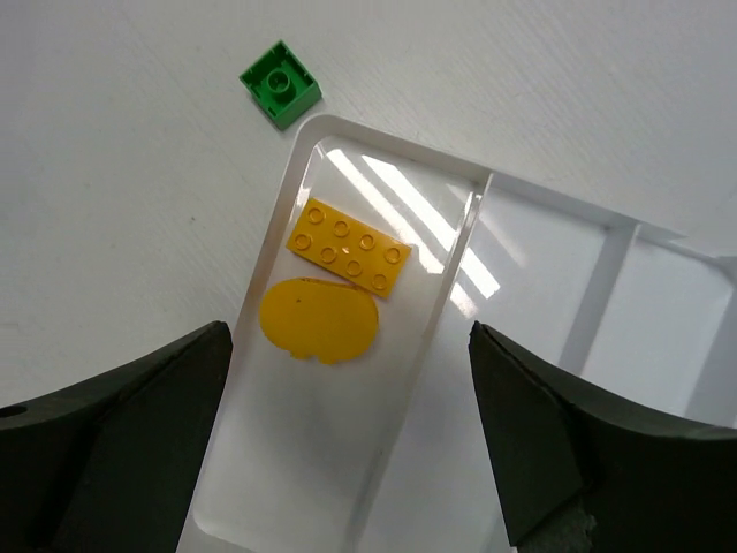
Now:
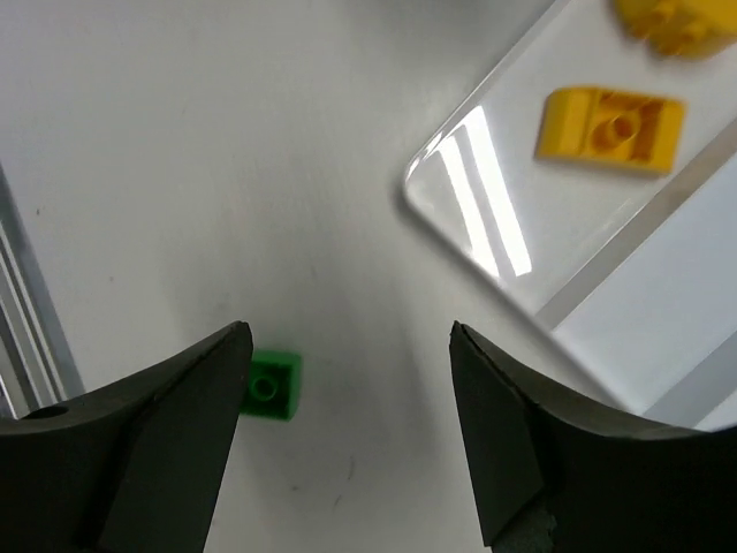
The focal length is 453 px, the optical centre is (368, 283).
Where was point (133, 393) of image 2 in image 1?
on the gripper
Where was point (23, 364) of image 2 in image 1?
out of view
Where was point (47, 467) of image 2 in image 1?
on the gripper
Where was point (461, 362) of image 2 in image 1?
on the gripper
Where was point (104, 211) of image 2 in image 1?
out of view
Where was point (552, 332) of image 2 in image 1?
out of view
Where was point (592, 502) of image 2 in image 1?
on the gripper
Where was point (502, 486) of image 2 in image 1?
on the gripper
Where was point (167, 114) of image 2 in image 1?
out of view
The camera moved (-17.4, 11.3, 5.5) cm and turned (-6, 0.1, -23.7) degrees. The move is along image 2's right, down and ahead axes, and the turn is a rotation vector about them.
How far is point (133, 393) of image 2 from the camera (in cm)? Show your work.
In image 1: it moves with the camera, so can't triangulate
Depth by eye ≈ 8.6 cm
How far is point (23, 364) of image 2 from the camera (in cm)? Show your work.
In image 1: out of view, so can't triangulate
Depth by eye ≈ 27.0 cm
